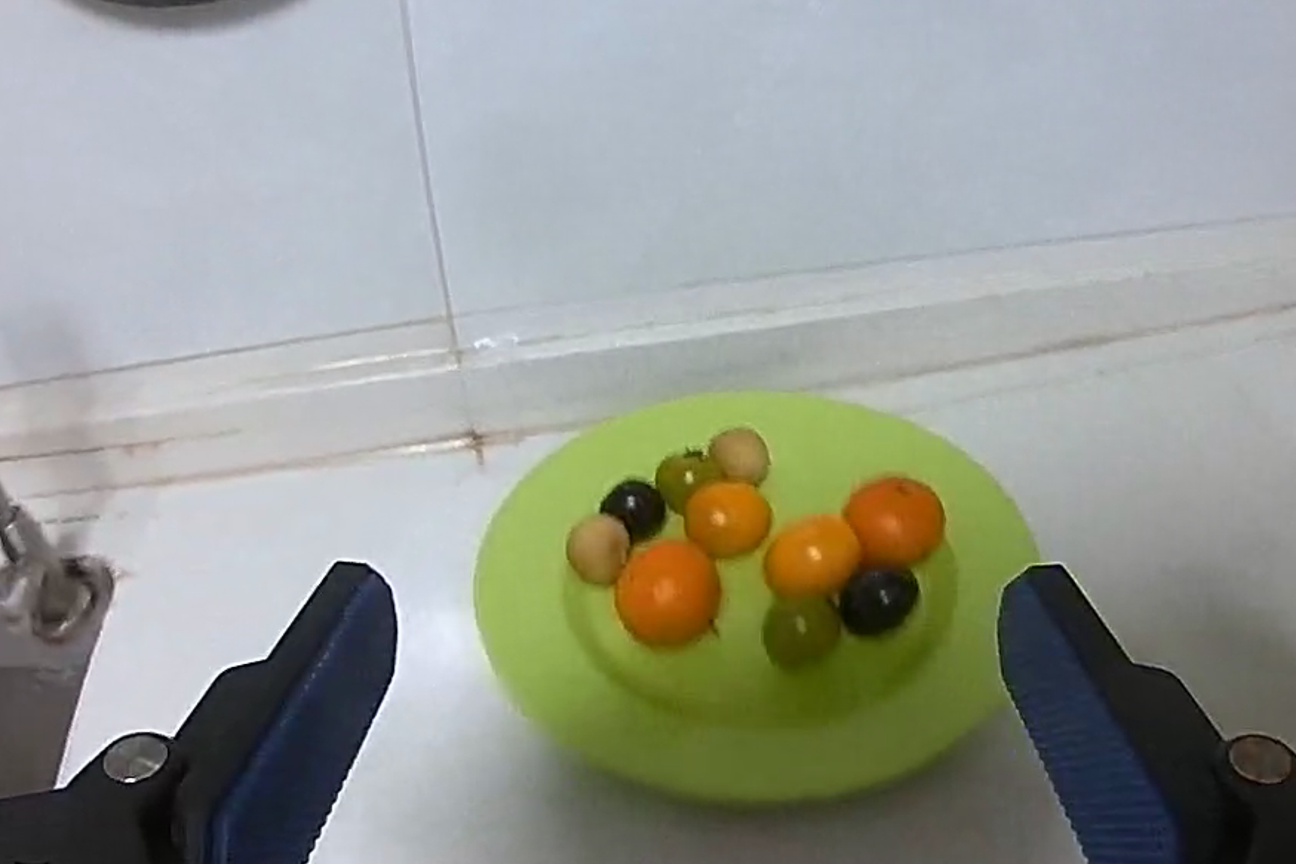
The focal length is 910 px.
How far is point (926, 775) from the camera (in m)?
0.271
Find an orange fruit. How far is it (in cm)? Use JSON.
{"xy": [670, 587], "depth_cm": 30.5}
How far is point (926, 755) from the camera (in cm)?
26.0
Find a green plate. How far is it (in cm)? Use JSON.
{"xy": [703, 722], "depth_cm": 28.6}
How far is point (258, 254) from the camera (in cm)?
38.1
